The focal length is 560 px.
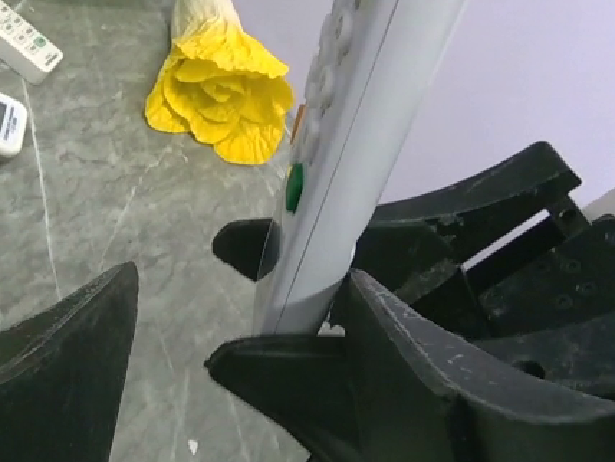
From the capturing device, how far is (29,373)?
3.03 inches

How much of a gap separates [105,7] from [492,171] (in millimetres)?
483

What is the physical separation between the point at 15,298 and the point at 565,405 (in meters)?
0.34

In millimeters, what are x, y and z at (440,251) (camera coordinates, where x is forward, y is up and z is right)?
(197, -7, 45)

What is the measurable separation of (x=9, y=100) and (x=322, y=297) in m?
0.33

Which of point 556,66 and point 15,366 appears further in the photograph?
point 556,66

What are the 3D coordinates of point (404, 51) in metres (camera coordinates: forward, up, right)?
(0.097, 0.031, 0.016)

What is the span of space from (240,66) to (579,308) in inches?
15.09

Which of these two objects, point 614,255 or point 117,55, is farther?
point 117,55

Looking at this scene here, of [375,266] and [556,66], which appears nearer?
[375,266]

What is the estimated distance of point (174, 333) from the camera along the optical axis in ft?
1.37

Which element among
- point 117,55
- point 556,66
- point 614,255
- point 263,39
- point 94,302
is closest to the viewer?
point 94,302

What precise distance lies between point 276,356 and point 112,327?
43mm

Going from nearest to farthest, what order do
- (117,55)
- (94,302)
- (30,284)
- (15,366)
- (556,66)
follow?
1. (15,366)
2. (94,302)
3. (30,284)
4. (117,55)
5. (556,66)

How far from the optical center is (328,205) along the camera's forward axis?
11.9cm

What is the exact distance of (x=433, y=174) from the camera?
743mm

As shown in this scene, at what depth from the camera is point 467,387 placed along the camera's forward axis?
77 mm

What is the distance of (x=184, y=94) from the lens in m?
0.55

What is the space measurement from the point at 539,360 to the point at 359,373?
0.05 m

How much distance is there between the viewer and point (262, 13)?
785 mm

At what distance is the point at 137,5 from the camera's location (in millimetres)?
594

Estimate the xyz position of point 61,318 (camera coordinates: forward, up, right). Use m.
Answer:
(0.099, -0.016, -0.045)

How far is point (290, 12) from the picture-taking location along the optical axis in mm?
767
